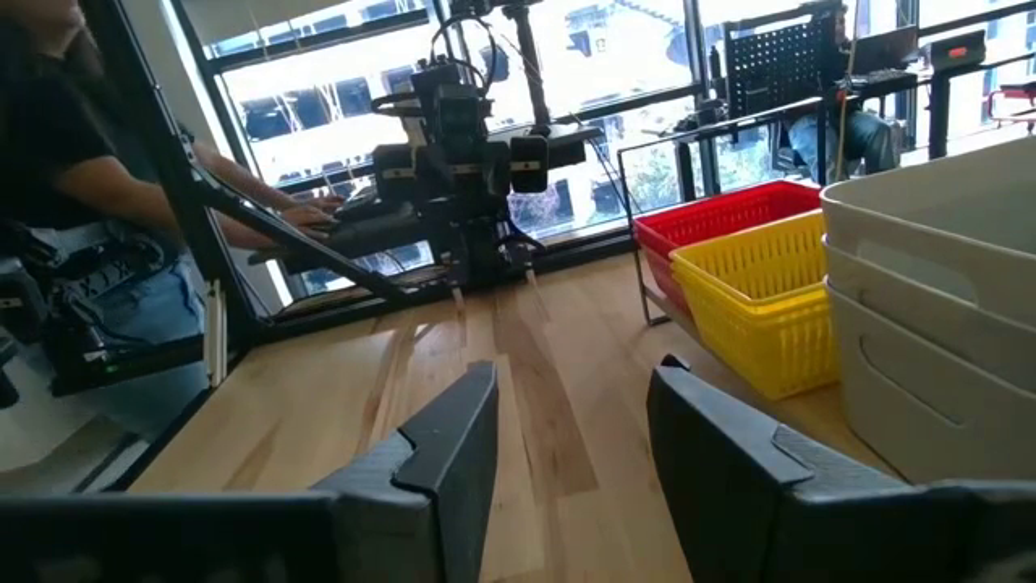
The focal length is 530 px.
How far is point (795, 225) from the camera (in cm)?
38.5
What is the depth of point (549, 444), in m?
0.391
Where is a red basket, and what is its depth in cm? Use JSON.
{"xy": [692, 224], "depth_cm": 50.0}
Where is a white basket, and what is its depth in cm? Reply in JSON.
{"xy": [936, 413], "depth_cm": 21.5}
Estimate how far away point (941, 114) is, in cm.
274.9
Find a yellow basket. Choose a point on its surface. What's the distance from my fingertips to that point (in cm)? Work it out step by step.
Where the fingertips would meet: at (578, 384), depth ≈ 10.9 cm
Yellow basket: at (750, 274), depth ≈ 38.8 cm
Forward = object depth - fingertip depth = 38.8 - 10.9 = 27.9 cm
Right of the fingertips ≈ 15.4 cm
Down from the fingertips ≈ -3.3 cm
Distance = √(forward² + right² + down²) = √(27.9² + 15.4² + (-3.3)²) = 32.0 cm
